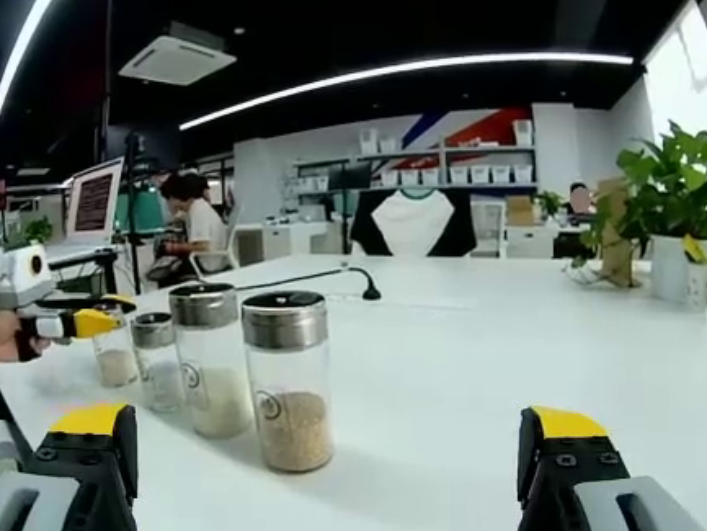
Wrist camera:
[request] Figure out whether point [386, 507] or point [234, 162] is nearer the camera. Format: JSON
[reply] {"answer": "point [386, 507]"}
[request] Say the depth of point [498, 208]. Use centimetres. Format: JSON
[reply] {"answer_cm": 253}
[request] Work out how far point [263, 206] is from the camera's viewpoint. Use centimetres. Format: JSON
[reply] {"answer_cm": 578}
[request] In this photo, does point [521, 164] lie less than 200 centimetres from the point the shot was taken from? Format: JSON
[reply] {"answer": false}
[request] For this photo, is point [247, 209] or point [422, 433] closer to the camera? Format: JSON
[reply] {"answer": "point [422, 433]"}
[request] Can you estimate how far point [521, 164] is from point [386, 507]? Use centimetres. Format: JSON
[reply] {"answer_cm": 527}
[request] Q: distance between point [498, 208] and point [263, 206]? Use centimetres. Format: JSON
[reply] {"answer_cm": 426}
